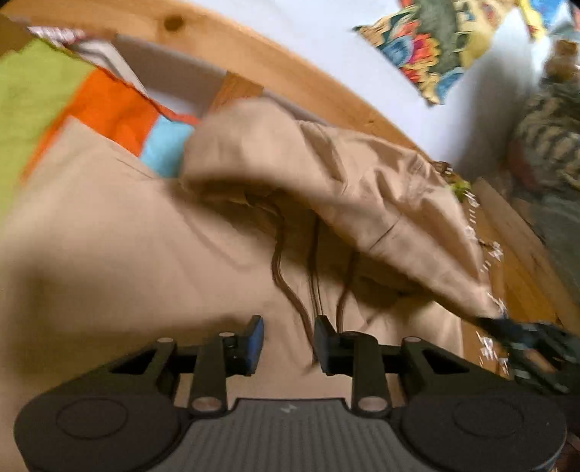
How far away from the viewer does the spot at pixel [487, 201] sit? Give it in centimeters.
About 54.2 centimeters.
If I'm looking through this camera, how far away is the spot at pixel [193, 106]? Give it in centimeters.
About 29.4 centimeters.
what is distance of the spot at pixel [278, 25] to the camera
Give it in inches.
About 12.0 inches.
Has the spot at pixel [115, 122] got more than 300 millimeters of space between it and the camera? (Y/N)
N.
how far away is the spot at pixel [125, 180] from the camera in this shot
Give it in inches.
About 7.1 inches.
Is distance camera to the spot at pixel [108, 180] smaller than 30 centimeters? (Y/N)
Y.
